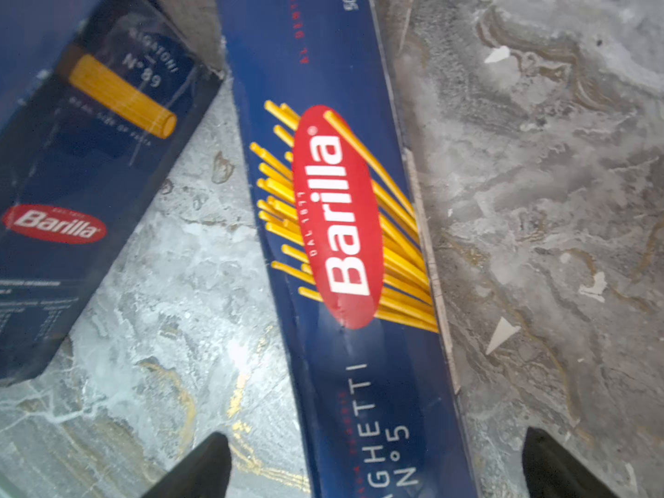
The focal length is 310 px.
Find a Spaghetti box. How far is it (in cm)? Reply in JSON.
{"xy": [334, 197], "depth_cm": 11.6}
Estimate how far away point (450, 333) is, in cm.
15.3
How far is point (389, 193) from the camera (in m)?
0.117
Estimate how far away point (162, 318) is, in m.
0.170
